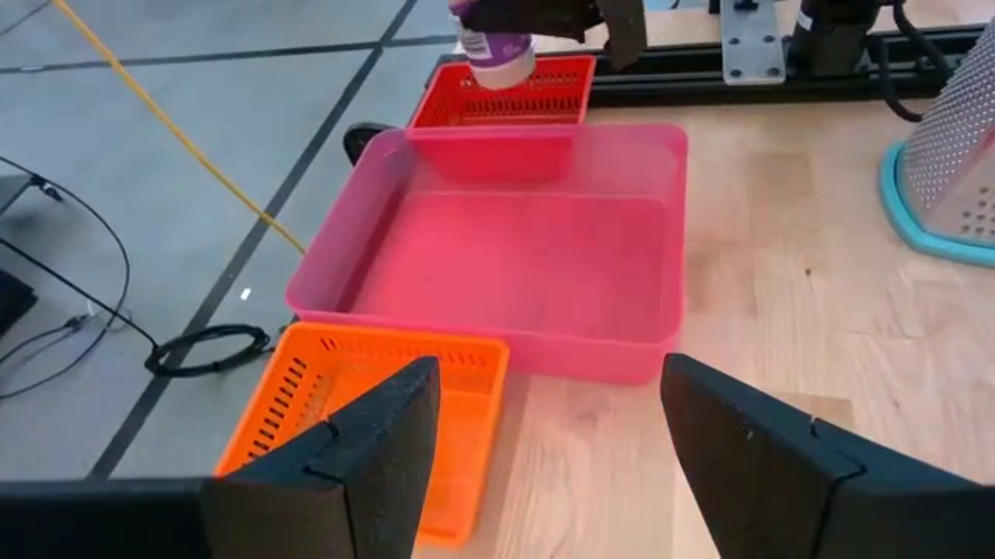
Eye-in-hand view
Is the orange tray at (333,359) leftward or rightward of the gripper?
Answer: Left.
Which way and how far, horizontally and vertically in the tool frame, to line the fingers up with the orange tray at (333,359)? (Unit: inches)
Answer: Left 5.0 inches, down 4.4 inches.
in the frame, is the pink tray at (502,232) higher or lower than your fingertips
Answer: Higher.
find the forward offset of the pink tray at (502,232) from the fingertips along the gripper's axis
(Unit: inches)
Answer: About 12.5 inches.
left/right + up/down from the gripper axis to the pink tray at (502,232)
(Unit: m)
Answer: Left 0.010 meters, down 0.048 meters.
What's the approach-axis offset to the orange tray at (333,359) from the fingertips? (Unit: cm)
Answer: About 21.0 centimeters.
